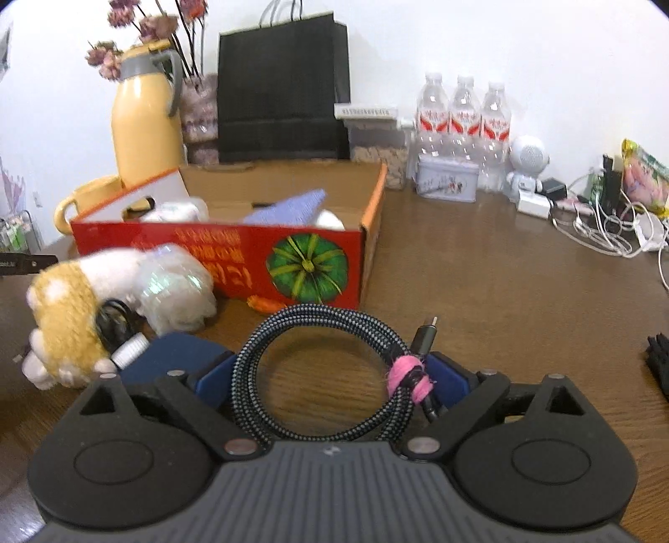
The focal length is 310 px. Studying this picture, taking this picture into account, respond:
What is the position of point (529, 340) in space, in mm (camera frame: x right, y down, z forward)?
(149, 44, 201)

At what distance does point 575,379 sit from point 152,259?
311 mm

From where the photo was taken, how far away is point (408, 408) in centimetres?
11.0

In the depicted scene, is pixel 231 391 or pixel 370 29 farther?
pixel 370 29

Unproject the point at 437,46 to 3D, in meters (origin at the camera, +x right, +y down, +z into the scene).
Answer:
(0.197, -0.448, 0.443)

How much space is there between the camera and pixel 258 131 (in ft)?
1.639

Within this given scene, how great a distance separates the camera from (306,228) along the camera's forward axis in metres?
0.198

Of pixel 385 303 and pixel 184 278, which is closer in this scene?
pixel 184 278

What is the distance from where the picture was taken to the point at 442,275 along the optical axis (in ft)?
0.921

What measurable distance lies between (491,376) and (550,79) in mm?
646

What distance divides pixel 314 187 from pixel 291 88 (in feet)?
0.641

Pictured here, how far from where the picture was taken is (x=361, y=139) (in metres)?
0.463

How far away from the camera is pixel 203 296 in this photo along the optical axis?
0.203 meters

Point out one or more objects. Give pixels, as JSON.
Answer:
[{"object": "coiled cable", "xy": [317, 371]}]

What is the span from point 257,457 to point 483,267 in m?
0.296

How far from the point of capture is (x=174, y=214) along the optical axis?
0.318 meters

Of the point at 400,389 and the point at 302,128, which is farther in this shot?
the point at 302,128

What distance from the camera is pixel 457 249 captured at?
325 mm
